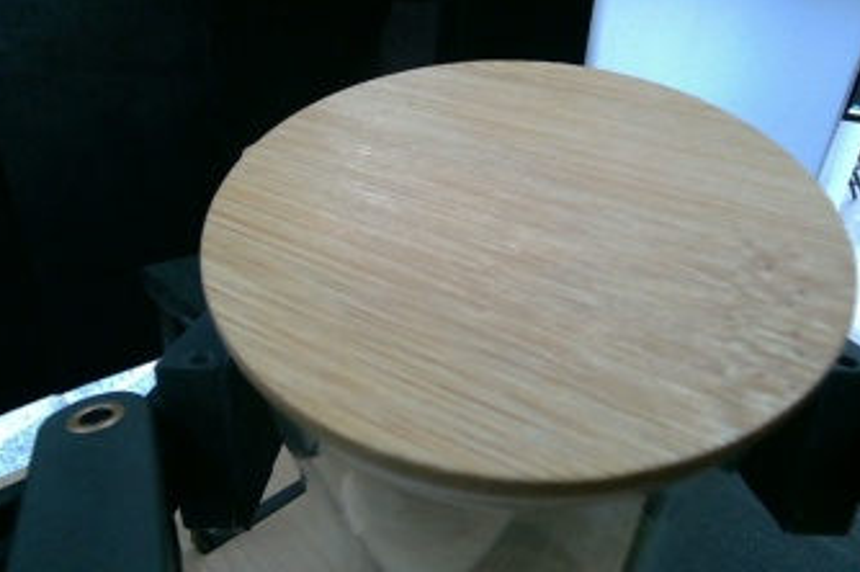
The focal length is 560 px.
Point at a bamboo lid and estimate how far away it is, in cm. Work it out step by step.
Pixel: (529, 269)
Edge pixels: (204, 279), (853, 279)
Apparent size = 853 - 204 = 649 px
True size ≈ 7.5 cm
Distance from the camera = focal length × true size / apparent size = 560 × 7.5 / 649 = 6.5 cm
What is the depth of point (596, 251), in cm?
6.8
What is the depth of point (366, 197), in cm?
7.6
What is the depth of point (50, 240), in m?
1.07
